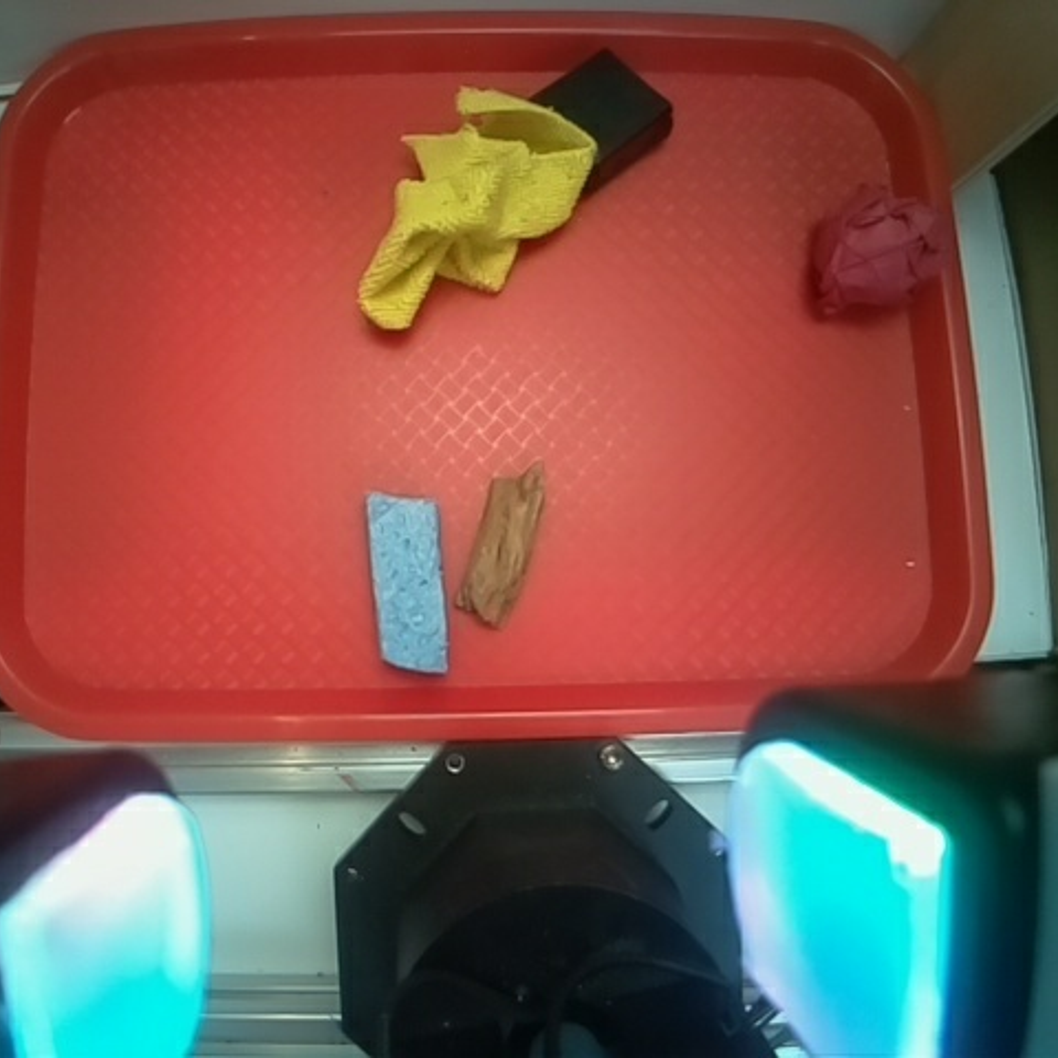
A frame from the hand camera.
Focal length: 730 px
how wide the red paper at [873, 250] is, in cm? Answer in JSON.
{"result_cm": 5.0}
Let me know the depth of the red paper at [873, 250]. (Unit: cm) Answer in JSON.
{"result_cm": 27.5}
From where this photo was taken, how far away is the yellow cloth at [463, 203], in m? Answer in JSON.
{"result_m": 0.277}
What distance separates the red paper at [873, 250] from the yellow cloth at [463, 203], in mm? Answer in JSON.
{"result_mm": 161}
